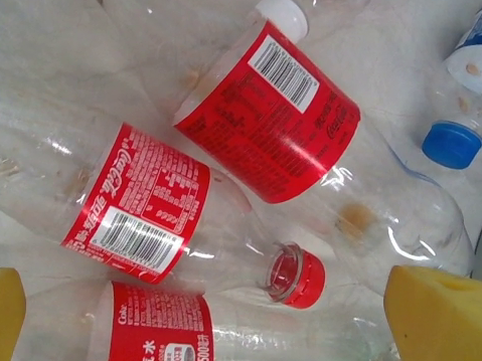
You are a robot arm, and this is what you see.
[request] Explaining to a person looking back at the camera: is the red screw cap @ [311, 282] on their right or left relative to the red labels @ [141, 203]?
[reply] left
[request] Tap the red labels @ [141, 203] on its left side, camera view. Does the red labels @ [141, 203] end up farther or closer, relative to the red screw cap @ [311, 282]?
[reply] closer
